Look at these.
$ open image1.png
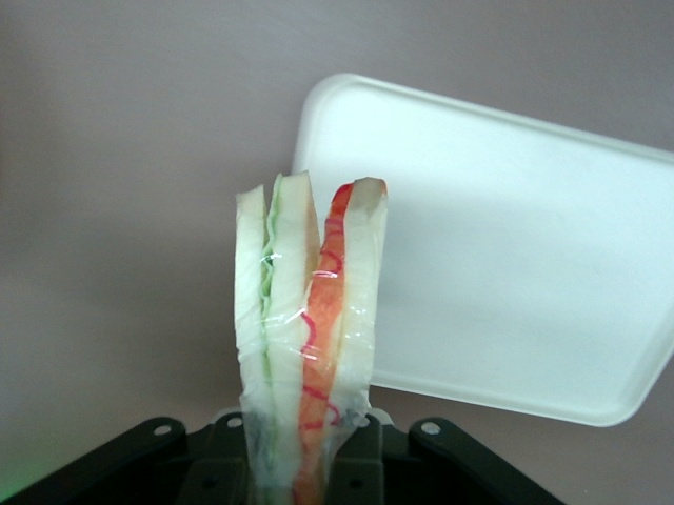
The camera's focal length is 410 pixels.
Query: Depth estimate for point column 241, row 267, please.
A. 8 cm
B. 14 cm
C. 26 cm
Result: B
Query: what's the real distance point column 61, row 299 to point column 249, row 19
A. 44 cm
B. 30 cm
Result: B
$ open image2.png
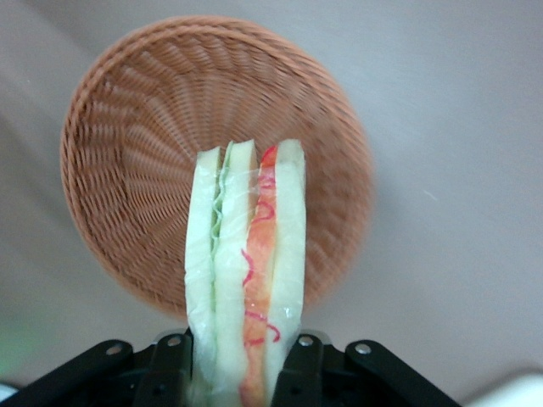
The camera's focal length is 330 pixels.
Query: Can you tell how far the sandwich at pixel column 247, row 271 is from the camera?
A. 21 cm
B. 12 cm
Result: B
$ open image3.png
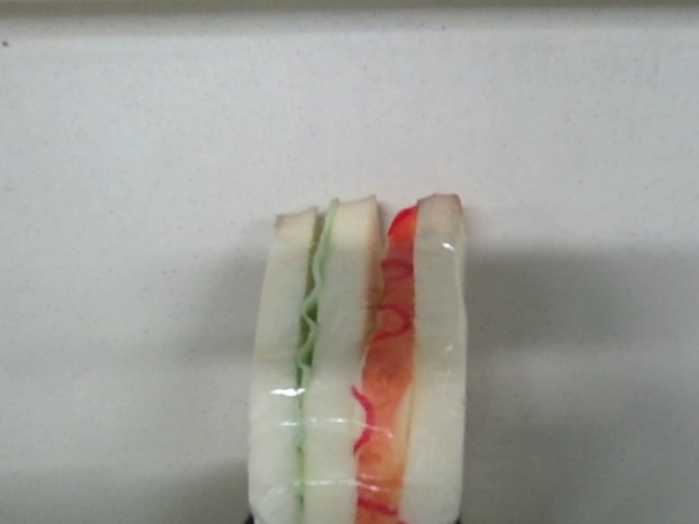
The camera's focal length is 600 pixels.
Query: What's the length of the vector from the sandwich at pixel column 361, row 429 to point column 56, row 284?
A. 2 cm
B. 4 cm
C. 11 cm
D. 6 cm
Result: C
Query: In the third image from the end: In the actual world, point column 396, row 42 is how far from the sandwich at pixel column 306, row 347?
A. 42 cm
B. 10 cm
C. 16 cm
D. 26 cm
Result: D
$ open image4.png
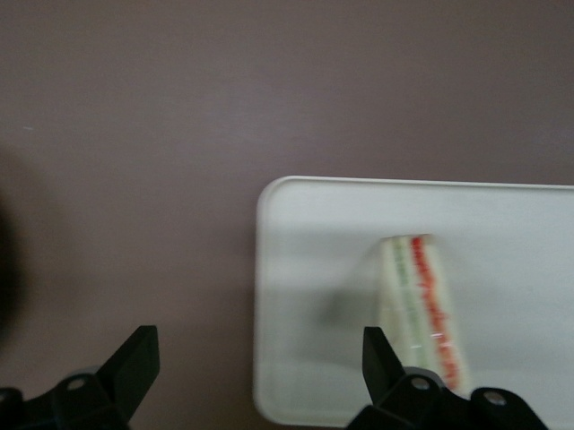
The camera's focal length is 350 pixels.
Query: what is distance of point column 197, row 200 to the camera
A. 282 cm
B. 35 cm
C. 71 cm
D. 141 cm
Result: B
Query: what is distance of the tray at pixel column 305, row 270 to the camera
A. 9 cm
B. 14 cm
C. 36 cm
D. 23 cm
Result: C
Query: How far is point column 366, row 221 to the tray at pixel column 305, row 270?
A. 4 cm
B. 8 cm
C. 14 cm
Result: B
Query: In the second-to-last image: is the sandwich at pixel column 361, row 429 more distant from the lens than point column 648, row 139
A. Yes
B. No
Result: B
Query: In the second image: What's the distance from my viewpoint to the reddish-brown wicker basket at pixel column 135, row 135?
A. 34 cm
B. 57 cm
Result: A
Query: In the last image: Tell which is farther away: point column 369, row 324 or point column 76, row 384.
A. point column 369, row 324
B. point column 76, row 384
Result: A
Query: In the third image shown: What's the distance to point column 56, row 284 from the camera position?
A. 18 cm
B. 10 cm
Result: A
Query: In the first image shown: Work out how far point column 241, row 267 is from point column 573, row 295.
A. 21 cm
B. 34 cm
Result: B
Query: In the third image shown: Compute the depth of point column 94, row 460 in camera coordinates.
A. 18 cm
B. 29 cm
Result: A
